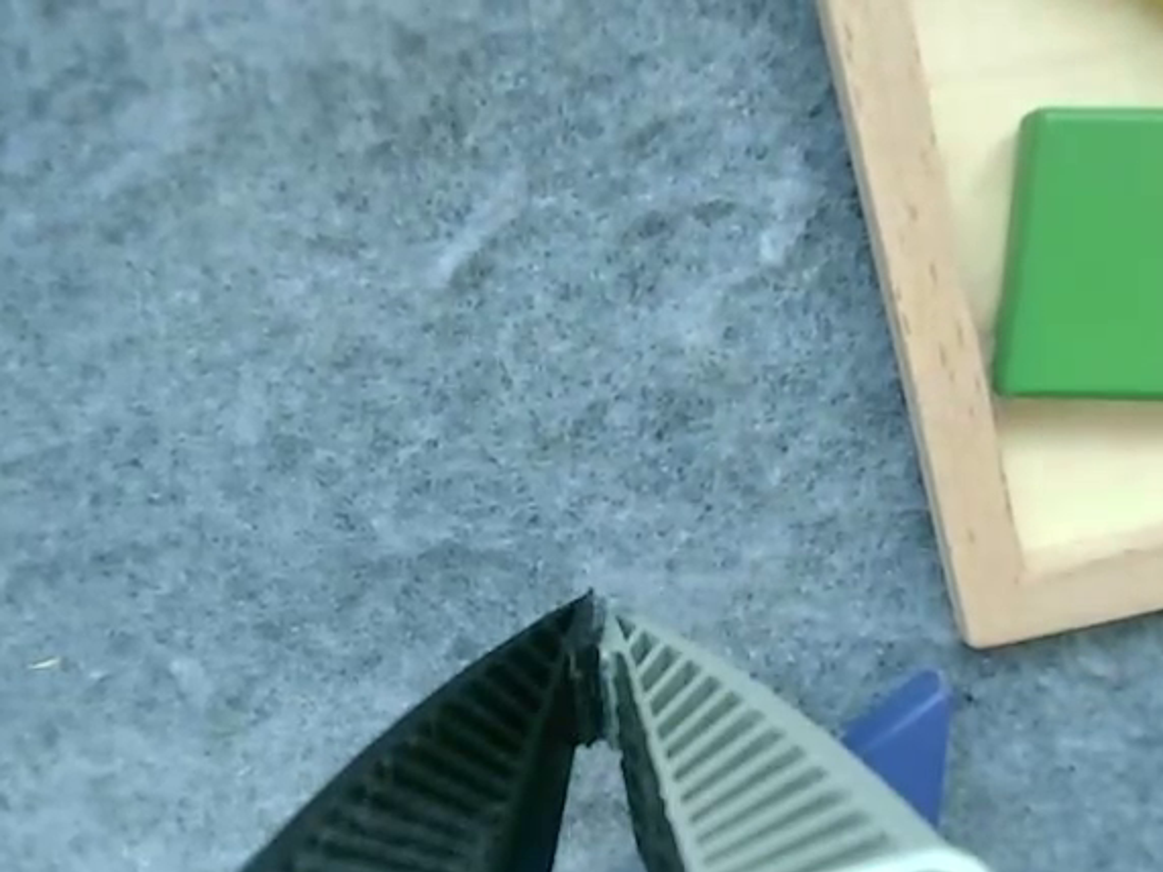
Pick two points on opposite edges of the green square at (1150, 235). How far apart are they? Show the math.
Real size ≈ 3.5 cm
Opposite edges: (1145, 398), (1155, 111)
Size in pixels = √((1155 - 1145)² + (398 - 111)²) = 287 px
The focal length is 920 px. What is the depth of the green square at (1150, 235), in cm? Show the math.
Depth = focal length × real size / size in pixels = 920 × 3.5 / 287 = 11.2 cm
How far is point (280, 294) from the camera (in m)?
0.134
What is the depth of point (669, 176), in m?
0.126
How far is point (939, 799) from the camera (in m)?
0.134
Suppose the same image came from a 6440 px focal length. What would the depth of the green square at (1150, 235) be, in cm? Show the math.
Depth = focal length × real size / size in pixels = 6440 × 3.5 / 287 = 78.5 cm
